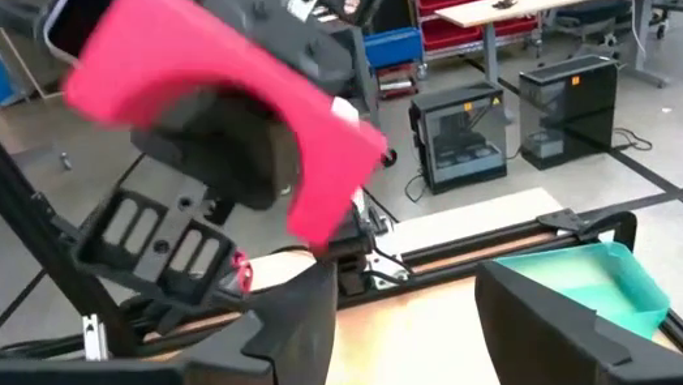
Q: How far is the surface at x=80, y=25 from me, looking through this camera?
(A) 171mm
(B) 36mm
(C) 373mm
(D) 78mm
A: A
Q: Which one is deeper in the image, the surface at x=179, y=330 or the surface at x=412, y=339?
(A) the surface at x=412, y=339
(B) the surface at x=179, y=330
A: B
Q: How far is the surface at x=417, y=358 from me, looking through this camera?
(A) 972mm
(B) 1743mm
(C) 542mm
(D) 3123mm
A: C
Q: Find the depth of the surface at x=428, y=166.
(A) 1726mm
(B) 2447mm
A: B
